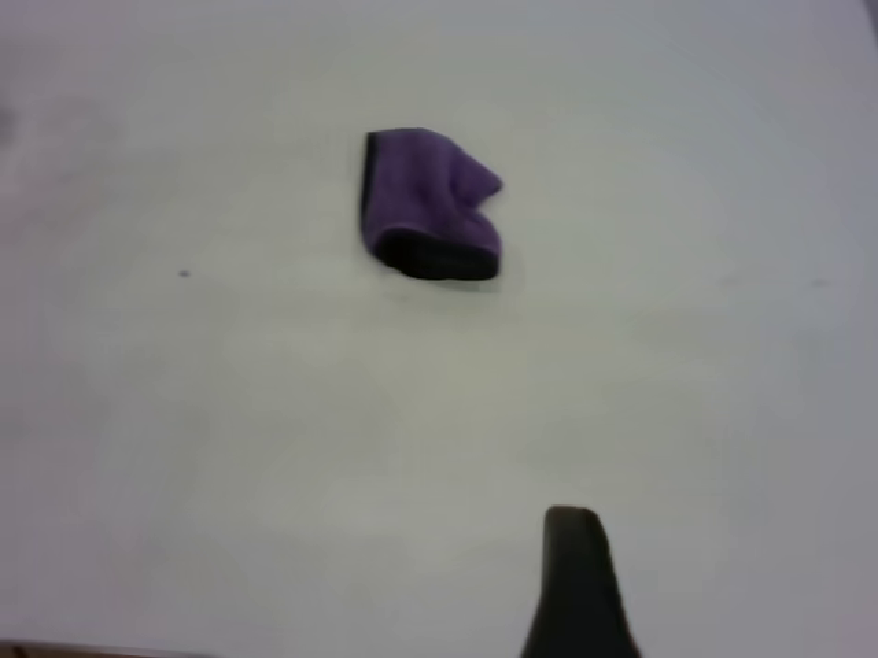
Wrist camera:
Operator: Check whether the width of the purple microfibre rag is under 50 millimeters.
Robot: No
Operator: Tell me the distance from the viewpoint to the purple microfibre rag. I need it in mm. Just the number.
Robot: 562
